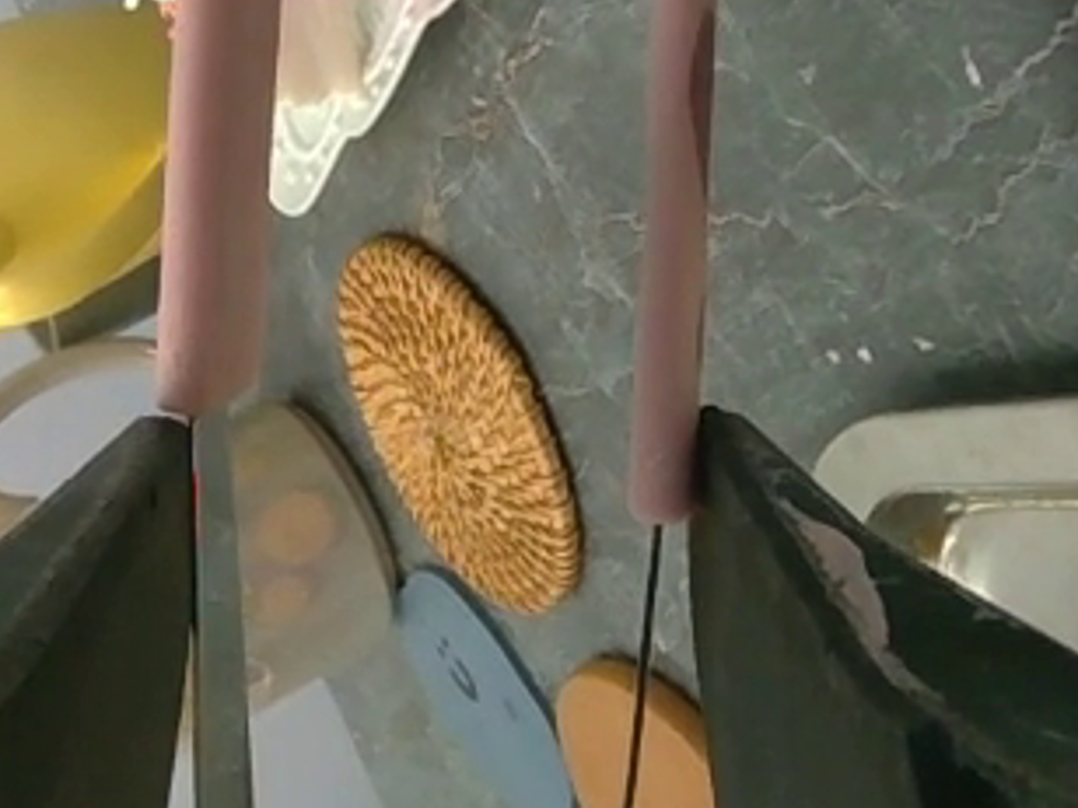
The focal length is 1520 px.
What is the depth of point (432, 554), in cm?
43.3
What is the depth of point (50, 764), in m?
0.089
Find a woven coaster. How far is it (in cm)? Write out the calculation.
Pixel: (432, 358)
Endpoints: (368, 243), (550, 606)
Size in pixels = √((550 - 368)² + (606 - 243)²) = 406 px
Physical size ≈ 9.7 cm
Distance = focal length × physical size / size in pixels = 1520 × 9.7 / 406 = 36.3 cm
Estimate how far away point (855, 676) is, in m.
0.086
